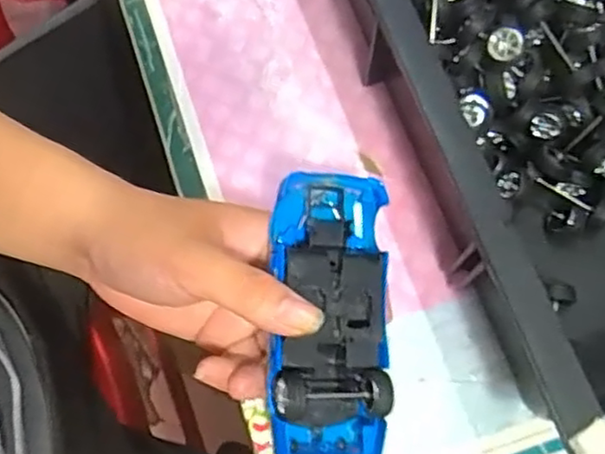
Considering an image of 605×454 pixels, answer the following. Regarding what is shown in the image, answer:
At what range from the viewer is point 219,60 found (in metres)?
0.401

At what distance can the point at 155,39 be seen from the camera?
40.8 cm

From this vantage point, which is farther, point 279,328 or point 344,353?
point 344,353

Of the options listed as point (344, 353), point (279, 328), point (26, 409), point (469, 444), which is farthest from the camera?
point (26, 409)

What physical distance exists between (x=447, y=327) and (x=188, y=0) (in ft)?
0.846

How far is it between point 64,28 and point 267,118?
261 millimetres

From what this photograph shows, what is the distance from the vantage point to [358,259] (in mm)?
302

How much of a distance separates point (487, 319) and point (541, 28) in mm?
157

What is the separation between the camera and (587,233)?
1.220 feet

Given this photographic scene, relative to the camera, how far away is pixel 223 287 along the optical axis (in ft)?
0.899

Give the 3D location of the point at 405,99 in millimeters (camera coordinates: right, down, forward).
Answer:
(60, -75, 386)

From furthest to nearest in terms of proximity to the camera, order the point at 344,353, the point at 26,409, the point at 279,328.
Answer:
the point at 26,409
the point at 344,353
the point at 279,328

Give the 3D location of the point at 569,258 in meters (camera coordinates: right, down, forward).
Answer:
(0.147, 0.017, 0.369)

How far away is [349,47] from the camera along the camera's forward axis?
408 millimetres

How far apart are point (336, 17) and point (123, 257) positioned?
215 mm

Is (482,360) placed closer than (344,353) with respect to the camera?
No

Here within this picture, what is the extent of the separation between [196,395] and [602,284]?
74.7cm

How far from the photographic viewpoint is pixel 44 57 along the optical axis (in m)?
0.547

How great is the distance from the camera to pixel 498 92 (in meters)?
0.338

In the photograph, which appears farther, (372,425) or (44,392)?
(44,392)

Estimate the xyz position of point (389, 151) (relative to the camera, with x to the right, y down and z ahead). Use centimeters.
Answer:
(5.1, -4.4, 38.6)

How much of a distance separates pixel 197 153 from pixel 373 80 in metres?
0.114

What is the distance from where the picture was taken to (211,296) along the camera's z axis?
277 mm
